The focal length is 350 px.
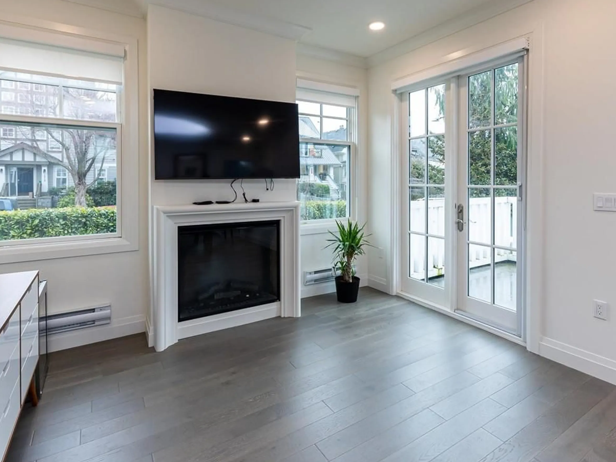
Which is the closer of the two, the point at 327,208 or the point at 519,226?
the point at 519,226

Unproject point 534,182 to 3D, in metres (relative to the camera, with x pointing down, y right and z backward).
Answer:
(-0.39, 1.73, -2.56)

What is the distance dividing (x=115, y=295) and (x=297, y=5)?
289 cm

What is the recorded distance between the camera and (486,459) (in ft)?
5.80

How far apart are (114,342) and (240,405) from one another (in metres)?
1.45

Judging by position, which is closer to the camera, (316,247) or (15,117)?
(15,117)

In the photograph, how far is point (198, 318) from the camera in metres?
3.21

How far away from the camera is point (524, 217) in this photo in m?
2.72

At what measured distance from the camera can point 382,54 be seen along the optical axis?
3798 millimetres

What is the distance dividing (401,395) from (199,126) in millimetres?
2467

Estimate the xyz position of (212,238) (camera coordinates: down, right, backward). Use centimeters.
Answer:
(2, -82, -321)

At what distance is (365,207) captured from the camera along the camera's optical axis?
433cm

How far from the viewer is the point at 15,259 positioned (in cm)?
275

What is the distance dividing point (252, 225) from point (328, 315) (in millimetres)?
1143

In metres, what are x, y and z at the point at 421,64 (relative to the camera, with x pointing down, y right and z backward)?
(-1.73, 1.18, -3.36)

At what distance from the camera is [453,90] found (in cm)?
314

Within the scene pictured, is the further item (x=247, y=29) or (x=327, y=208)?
(x=327, y=208)

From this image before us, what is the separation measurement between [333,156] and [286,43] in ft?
4.53

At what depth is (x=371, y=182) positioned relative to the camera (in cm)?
422

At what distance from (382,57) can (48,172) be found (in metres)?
3.42

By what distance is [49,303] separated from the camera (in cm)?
292
